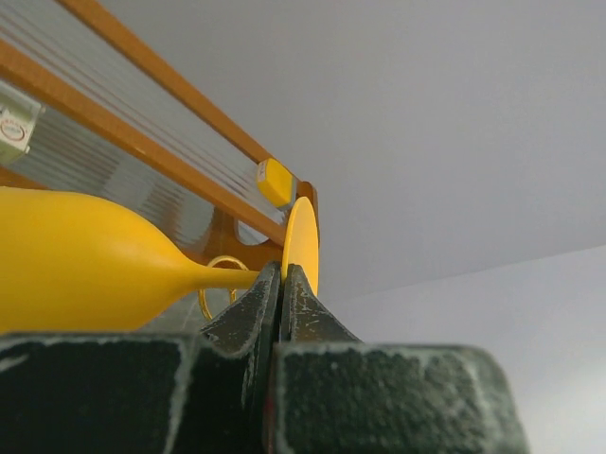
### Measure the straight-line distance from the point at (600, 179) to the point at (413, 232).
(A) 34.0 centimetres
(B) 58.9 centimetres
A

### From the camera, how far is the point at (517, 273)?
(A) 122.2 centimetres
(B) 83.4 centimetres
B

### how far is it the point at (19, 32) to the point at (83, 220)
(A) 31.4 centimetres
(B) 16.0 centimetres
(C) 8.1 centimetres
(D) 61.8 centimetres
B

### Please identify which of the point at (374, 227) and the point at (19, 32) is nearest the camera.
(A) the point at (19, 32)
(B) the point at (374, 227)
A

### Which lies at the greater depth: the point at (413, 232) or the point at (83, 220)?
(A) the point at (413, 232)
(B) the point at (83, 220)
A

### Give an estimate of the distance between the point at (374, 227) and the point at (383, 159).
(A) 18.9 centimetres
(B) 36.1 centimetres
A

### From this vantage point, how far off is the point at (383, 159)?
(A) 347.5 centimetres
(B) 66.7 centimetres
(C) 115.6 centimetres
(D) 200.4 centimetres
B

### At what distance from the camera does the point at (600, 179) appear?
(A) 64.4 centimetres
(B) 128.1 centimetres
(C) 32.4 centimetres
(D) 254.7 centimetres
A

